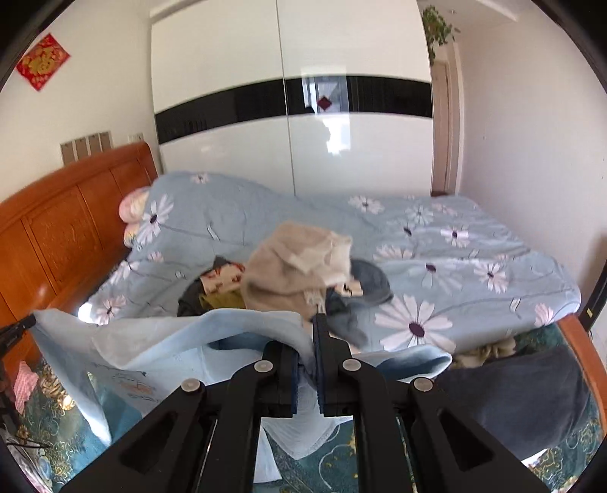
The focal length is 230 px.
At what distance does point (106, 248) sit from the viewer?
913mm

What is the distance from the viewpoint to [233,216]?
1028 mm

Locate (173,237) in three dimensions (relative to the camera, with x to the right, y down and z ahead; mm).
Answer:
(-545, -95, 883)

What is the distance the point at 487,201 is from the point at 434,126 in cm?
143.0

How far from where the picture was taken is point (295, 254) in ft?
1.840

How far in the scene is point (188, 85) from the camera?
1.197 metres

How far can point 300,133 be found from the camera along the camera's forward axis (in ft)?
4.617

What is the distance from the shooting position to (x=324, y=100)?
126.9 cm

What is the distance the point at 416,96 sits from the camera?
1.167 metres

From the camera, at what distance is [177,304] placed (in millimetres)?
658

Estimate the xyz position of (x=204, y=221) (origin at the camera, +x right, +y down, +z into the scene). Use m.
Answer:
(-0.428, -0.171, 0.952)

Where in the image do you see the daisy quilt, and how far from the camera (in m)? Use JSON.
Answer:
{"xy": [455, 250], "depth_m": 0.786}

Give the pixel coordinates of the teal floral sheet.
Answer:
[342, 467]

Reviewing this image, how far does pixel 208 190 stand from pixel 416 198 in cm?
120.0

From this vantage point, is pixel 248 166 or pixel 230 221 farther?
pixel 248 166

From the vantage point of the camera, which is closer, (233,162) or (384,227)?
(384,227)

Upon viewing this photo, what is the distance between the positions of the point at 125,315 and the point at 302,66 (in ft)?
5.426

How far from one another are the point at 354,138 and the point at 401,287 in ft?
3.896

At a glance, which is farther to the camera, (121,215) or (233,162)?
(233,162)
